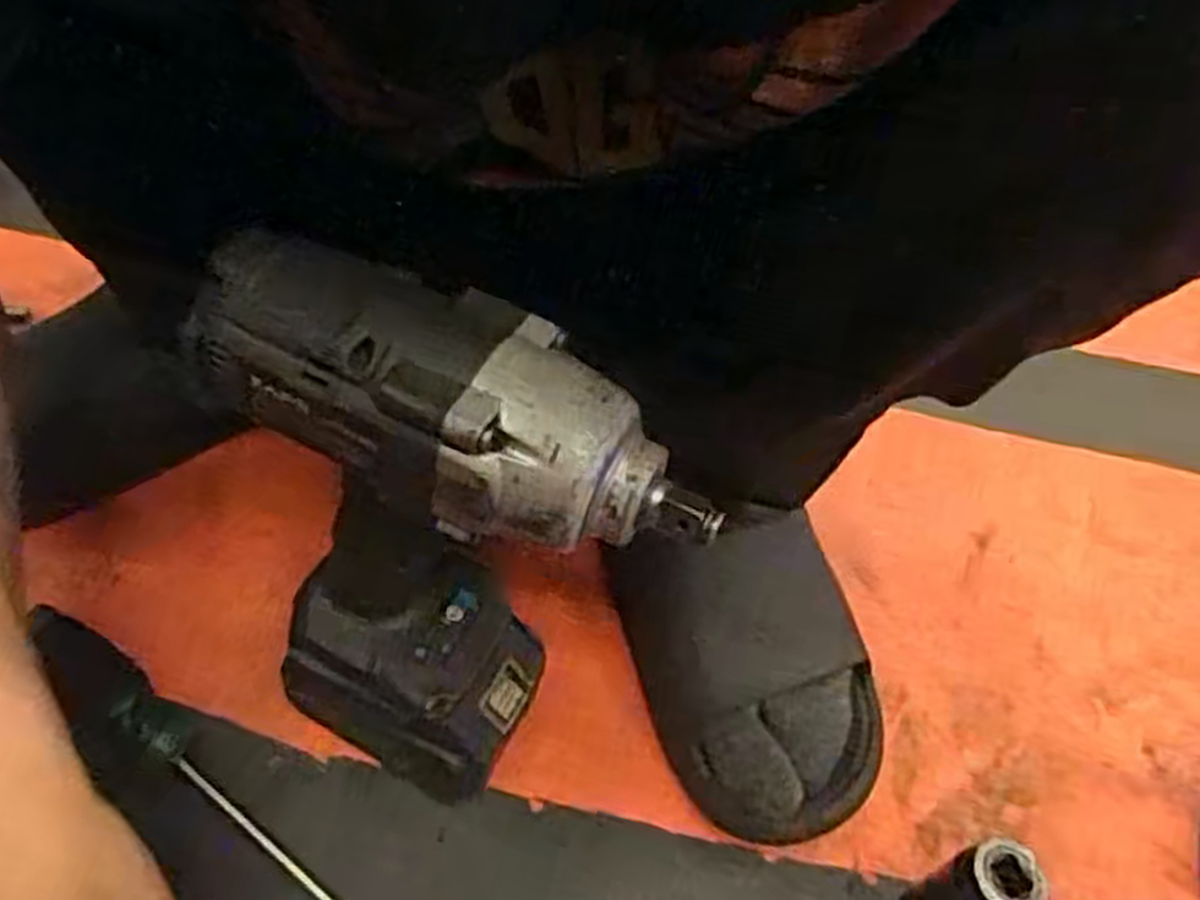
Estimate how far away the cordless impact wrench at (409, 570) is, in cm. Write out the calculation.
Edge pixels: (186, 321), (542, 648)
Real size parallel to the image plane ≈ 19.8 cm
Size in the image = sqrt((542 - 186)^2 + (648 - 321)^2) = 483 px
Focal length ≈ 980 px
Distance = focal length * real size / size in the image = 980 * 19.8 / 483 = 40.2 cm
